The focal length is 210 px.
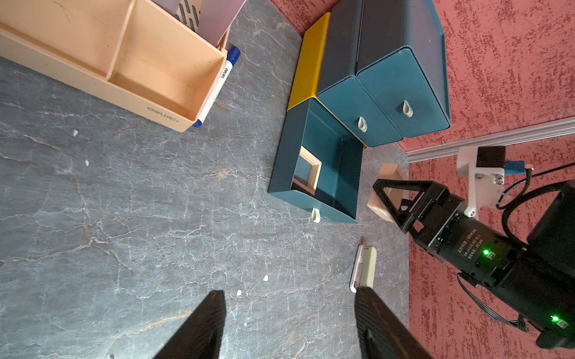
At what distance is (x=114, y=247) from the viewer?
22.7cm

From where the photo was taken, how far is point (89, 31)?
20.4 centimetres

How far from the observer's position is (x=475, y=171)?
0.838 ft

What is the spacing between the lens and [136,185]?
0.246m

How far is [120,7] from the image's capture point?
0.189 meters

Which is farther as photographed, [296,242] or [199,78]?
[296,242]

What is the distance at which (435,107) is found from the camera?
323mm

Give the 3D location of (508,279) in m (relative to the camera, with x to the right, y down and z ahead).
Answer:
(0.209, 0.088, 0.200)

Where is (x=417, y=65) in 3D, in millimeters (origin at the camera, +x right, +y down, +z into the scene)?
(164, -135, 266)

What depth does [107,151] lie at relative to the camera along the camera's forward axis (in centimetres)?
23.3

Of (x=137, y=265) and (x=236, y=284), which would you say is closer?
(x=137, y=265)

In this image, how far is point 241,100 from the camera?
13.97 inches

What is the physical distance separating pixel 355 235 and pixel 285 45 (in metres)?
0.439

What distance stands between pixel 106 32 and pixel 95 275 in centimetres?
22.4

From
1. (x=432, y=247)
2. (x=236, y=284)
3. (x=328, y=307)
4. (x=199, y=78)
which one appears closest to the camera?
(x=432, y=247)

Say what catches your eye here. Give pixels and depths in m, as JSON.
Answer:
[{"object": "drawer", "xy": [338, 173], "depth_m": 0.504}, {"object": "beige bar", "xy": [364, 268], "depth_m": 0.492}]

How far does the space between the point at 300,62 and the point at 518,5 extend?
0.404m

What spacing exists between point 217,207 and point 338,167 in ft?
1.008
